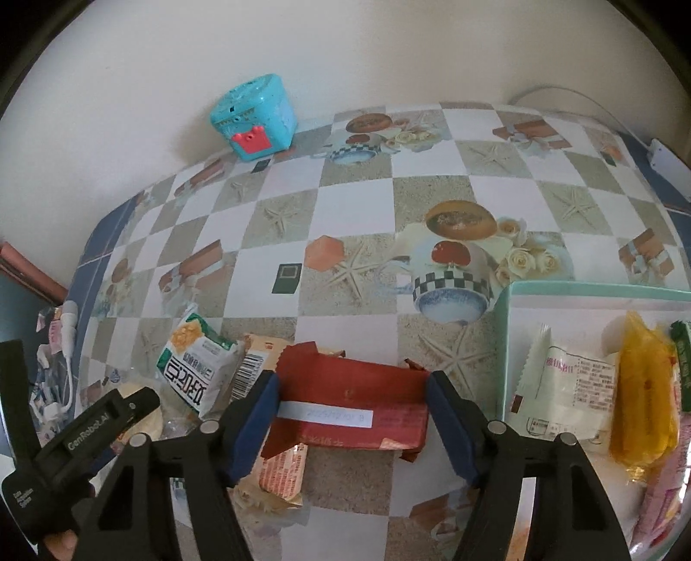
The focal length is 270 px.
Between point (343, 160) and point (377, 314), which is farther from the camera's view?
point (343, 160)

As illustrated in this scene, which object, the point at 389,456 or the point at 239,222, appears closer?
the point at 389,456

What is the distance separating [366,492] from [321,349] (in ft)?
0.300

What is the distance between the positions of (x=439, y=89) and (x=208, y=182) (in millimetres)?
321

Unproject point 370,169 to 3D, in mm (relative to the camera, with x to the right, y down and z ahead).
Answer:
(18, -123, 220)

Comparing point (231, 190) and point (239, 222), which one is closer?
point (239, 222)

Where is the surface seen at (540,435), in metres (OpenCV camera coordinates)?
(0.095, 0.066, 0.096)

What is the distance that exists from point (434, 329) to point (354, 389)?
0.067 m

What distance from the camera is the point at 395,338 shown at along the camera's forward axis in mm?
156

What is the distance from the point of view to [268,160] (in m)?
0.270

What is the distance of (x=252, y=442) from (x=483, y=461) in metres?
0.073

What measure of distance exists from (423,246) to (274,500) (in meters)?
0.197

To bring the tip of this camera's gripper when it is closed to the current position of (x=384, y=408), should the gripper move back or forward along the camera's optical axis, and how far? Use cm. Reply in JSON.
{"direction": "back", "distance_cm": 2.1}

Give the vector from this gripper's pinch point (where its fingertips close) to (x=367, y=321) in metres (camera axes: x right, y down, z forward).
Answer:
(0.010, -0.026, 0.035)

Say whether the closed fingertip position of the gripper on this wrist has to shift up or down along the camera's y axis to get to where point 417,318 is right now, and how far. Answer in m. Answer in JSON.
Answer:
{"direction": "up", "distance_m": 0.028}

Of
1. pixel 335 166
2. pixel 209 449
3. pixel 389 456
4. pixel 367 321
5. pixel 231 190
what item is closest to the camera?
pixel 209 449

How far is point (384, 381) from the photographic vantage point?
11.5 centimetres

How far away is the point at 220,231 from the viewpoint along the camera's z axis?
0.236m

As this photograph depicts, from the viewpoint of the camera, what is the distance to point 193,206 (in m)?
0.276

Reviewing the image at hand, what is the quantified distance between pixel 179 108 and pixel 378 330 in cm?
41.0

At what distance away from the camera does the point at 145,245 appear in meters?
0.277

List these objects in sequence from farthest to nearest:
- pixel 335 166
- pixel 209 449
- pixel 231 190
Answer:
pixel 231 190, pixel 335 166, pixel 209 449

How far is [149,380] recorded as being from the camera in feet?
0.619

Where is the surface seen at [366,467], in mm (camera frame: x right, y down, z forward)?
(9, 92, 129)

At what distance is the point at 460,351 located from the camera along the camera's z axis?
0.143m

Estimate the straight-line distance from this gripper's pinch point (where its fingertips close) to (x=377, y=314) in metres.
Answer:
0.049

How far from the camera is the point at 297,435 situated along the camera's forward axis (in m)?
0.100
